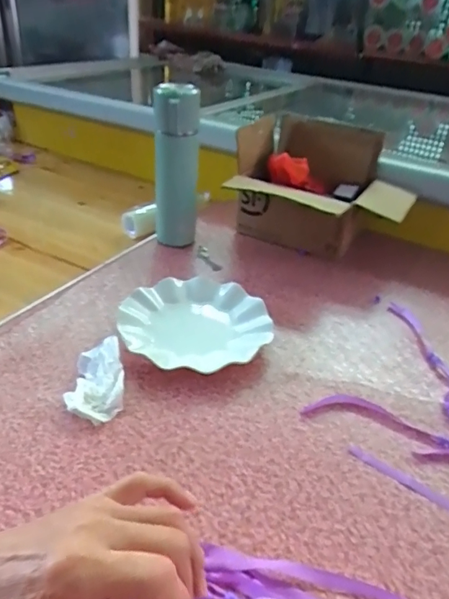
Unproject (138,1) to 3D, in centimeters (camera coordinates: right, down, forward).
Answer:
(-31.4, -108.7, 169.1)

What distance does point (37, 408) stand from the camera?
46.7cm

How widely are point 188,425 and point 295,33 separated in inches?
70.58

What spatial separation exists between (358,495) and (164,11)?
207.1cm

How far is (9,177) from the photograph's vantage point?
1.09 metres

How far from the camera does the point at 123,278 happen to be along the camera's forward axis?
0.69m

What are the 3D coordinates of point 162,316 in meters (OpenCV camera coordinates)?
(-0.082, 0.022, 0.604)

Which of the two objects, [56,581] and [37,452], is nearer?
[56,581]

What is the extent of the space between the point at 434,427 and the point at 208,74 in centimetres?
131.2

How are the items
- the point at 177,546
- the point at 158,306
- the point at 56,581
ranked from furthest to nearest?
the point at 158,306 → the point at 177,546 → the point at 56,581

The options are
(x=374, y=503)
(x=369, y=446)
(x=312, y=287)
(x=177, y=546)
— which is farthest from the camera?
(x=312, y=287)

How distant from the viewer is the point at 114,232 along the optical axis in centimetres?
86.9

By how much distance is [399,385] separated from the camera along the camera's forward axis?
528 millimetres

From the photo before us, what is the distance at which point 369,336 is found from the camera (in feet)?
1.98

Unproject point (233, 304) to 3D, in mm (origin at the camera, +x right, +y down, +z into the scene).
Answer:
(12, 7, 616)

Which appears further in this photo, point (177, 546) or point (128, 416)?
point (128, 416)

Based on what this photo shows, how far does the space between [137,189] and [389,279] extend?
1.960 feet

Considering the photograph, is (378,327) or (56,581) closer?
(56,581)

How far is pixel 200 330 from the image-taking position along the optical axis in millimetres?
565

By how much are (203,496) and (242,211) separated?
0.51 metres

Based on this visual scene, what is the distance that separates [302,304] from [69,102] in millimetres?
817

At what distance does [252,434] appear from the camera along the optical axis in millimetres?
457

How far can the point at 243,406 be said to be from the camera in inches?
19.19
